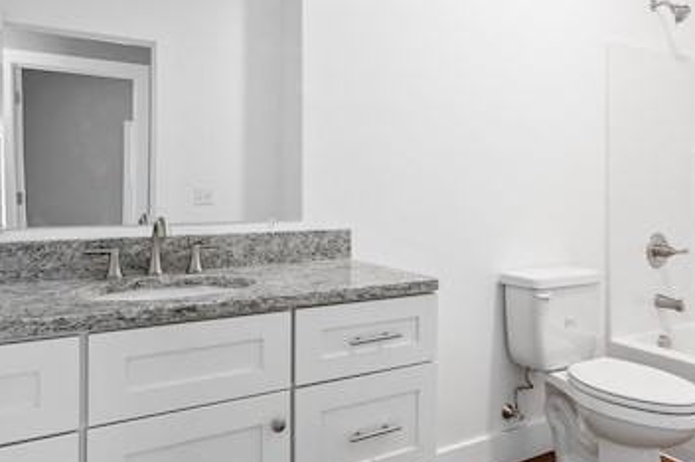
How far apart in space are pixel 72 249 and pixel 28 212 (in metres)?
0.14

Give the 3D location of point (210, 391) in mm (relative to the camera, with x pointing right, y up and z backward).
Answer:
(-278, -333, -1274)

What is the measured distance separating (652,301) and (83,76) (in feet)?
8.31

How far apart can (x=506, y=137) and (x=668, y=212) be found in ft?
3.60

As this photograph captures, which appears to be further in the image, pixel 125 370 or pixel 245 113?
pixel 245 113

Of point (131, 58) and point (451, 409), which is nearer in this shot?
point (131, 58)

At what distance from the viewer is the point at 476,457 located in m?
2.31

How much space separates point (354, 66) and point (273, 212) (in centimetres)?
58

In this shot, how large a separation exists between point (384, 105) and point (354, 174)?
274 mm

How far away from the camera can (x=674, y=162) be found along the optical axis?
283 centimetres

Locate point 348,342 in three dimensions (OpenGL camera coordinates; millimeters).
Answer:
(8, -265, -1427)

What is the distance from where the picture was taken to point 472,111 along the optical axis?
2.26 metres

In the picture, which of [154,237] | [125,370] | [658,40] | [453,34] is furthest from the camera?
[658,40]

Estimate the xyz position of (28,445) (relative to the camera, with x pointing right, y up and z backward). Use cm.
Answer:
(-56, -38, -113)

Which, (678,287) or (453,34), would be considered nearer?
(453,34)

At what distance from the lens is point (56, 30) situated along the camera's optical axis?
1645 mm

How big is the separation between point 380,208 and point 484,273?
1.81ft

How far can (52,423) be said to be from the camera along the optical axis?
3.75ft

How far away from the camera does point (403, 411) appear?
4.94 feet

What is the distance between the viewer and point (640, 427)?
182 centimetres

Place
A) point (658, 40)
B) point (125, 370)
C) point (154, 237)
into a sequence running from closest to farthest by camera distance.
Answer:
point (125, 370), point (154, 237), point (658, 40)

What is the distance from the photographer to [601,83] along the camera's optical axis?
2591 mm

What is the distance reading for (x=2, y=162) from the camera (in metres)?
1.61
